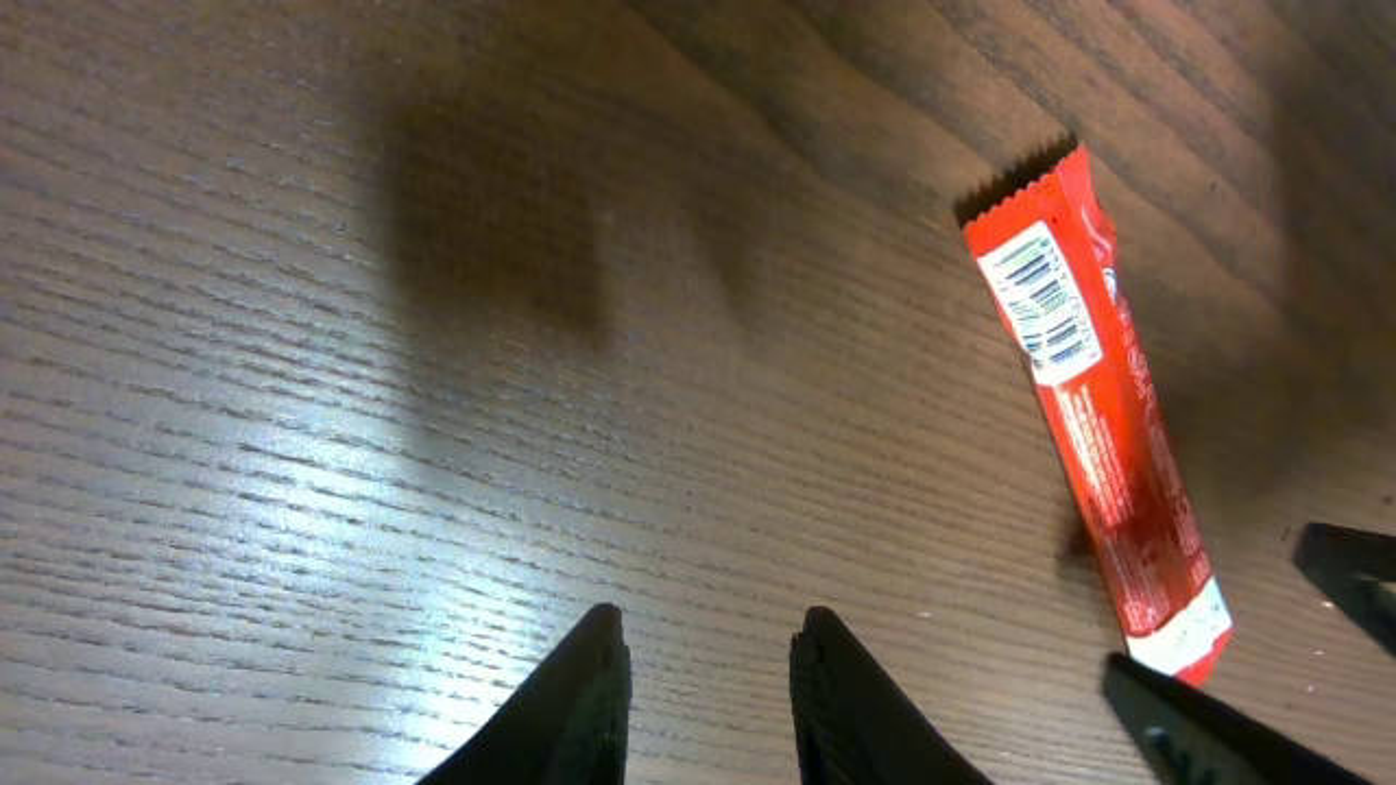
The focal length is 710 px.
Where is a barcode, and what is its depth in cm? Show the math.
Position in the image: (1026, 269)
Edge pixels: (1010, 322), (1078, 288)
Span in the image = sqrt((1078 - 1010)**2 + (322 - 288)**2) = 76 px
Actual span ~ 1.6 cm
Depth = focal length * actual span / span in the image = 710 * 1.6 / 76 = 14.9 cm
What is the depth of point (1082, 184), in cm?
14.8
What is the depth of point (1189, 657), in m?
0.19
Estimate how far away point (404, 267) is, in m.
0.12
